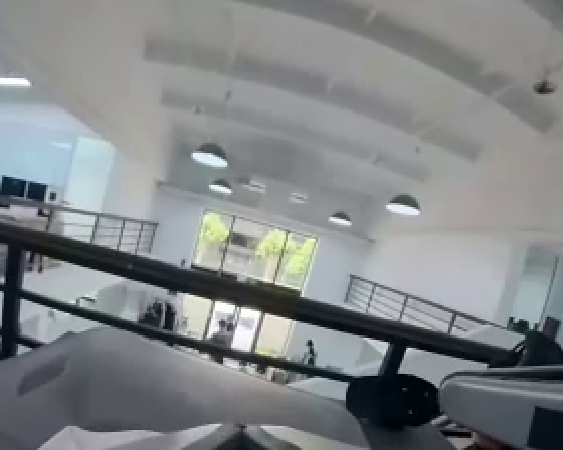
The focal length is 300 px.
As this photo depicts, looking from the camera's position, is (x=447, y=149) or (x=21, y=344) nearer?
(x=21, y=344)

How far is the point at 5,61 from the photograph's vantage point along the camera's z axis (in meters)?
1.841

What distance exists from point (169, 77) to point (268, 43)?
1919mm

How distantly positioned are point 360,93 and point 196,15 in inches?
99.51

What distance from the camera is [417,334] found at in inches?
39.87

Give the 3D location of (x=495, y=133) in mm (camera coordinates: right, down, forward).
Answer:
(3173, -1431, 4148)

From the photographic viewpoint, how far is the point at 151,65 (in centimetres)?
435.3

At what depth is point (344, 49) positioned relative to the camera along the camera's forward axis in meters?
3.588

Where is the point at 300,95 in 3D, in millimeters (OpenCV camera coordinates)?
(309, -1939, 4502)

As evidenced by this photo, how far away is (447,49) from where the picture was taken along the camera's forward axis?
3057 mm

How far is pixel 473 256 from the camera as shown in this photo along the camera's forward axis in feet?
15.744

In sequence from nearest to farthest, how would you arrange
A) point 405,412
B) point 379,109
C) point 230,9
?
point 405,412, point 230,9, point 379,109

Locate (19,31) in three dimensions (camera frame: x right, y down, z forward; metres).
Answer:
(-2.027, -1.707, 1.781)

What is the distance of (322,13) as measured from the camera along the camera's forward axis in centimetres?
299.9

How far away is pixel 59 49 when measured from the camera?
2.370 metres

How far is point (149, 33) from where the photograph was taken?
3.832m

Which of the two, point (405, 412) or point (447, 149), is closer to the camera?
point (405, 412)

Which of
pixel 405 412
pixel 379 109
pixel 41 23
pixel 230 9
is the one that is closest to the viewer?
pixel 405 412

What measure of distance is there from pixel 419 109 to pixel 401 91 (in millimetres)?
501

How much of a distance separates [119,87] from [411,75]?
3.841 metres

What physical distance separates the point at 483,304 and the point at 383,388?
442.3 centimetres

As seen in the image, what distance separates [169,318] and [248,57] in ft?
20.895

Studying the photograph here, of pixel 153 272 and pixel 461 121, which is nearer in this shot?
pixel 153 272
